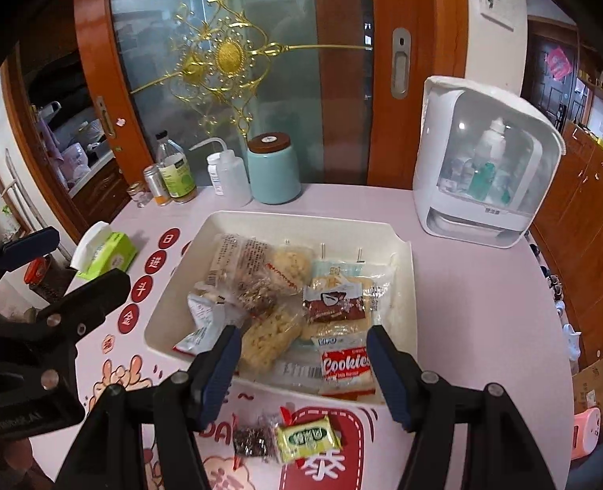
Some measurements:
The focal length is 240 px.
Query: Which is farther out, pixel (157, 379) or pixel (200, 172)? Return JSON.
Result: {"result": "pixel (200, 172)"}
Query: Not the pixel distance, the real one: how far is pixel (452, 249) from pixel (200, 172) (centimeters)? Return JSON.
Result: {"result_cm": 64.8}
Query: Tell me the distance from the camera to pixel (467, 147). Use centimeters. Return JSON.
Result: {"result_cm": 29.9}
Query: distance camera pixel (452, 249)
Use centimeters. Return JSON.
Result: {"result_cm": 40.5}
Query: Measure how far pixel (157, 379) and pixel (114, 340) are from each other. Use centimeters. Return JSON.
Result: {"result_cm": 13.5}
Query: the depth at pixel (114, 340) (centimeters)? Return JSON.
Result: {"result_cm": 31.9}
Query: What's the camera's distance to pixel (336, 144) (centimeters)? Return JSON.
Result: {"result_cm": 54.5}
Query: Between pixel (467, 147) and pixel (429, 229), what's the distance (centimeters)? Return JSON.
Result: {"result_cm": 17.7}
